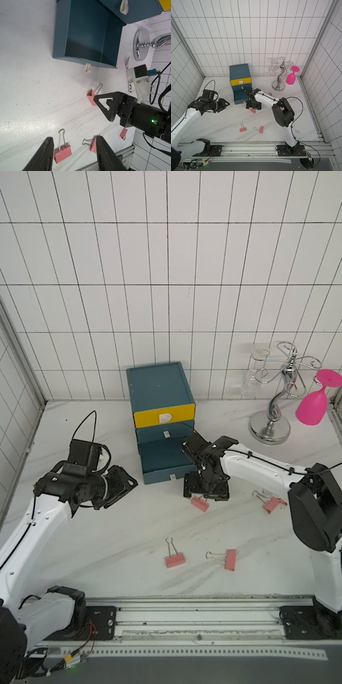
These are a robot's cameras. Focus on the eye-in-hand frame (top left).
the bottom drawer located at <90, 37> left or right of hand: Right
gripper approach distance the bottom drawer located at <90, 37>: 0.26m
